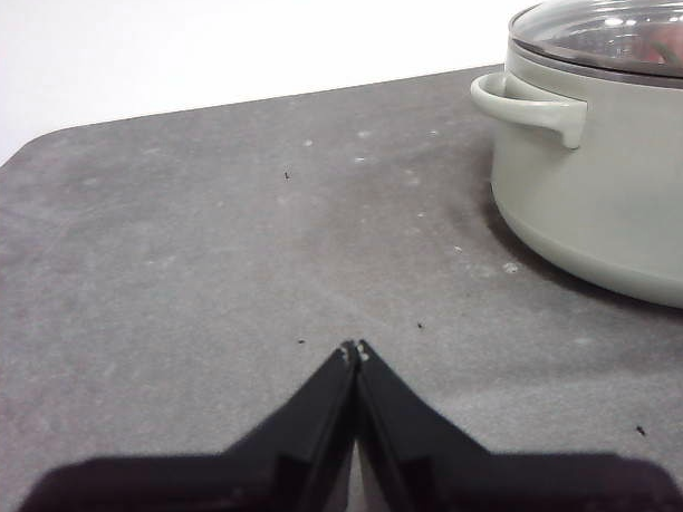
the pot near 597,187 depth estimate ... 27.2 cm
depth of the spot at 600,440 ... 23.1 cm
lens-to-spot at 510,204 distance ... 34.7 cm
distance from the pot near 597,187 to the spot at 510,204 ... 7.8 cm
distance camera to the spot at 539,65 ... 28.3 cm
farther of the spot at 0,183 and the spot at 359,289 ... the spot at 0,183
